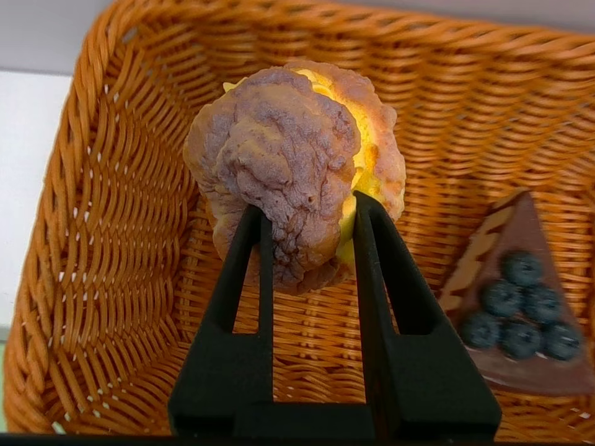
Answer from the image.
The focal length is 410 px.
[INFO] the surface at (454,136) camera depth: 22.2 cm
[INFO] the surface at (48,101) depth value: 26.3 cm
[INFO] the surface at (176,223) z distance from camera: 22.3 cm
